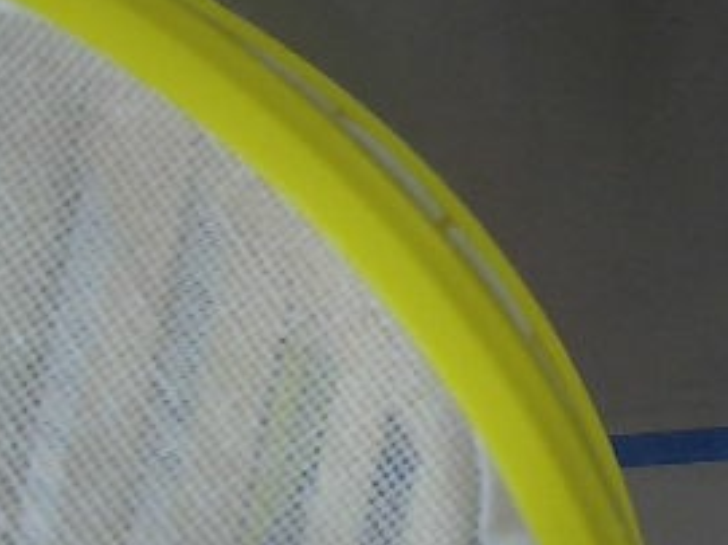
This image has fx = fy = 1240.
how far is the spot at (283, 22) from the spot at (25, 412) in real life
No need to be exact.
The real-world distance between the spot at (25, 412) and the spot at (283, 22) is approximately 8 in.
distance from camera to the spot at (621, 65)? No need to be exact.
In camera coordinates, the spot at (621, 65) has a depth of 13 in.
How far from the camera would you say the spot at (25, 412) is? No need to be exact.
The camera is separated from the spot at (25, 412) by 7 in.
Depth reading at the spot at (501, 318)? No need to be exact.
From the lens, the spot at (501, 318) is about 5 in away.
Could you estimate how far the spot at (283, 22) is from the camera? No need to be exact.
In camera coordinates, the spot at (283, 22) has a depth of 14 in.
